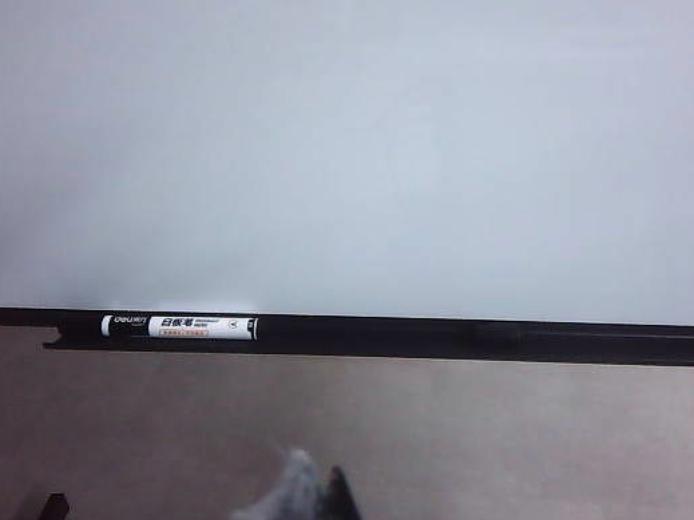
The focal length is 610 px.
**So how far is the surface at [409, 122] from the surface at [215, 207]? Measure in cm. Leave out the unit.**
13.9

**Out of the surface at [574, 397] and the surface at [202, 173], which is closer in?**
surface at [202, 173]

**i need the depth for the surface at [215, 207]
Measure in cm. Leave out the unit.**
40.4

